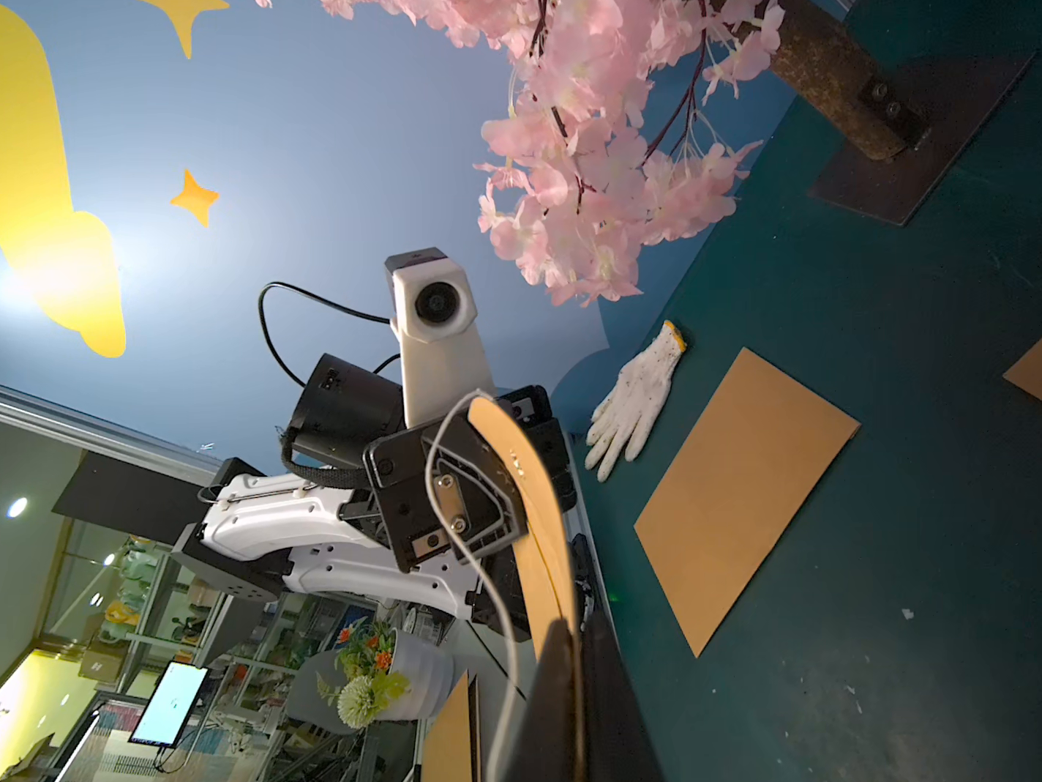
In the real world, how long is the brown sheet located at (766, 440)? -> 23.4 cm
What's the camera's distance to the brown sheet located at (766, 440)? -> 46.8 cm
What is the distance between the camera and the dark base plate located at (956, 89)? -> 43.3 cm
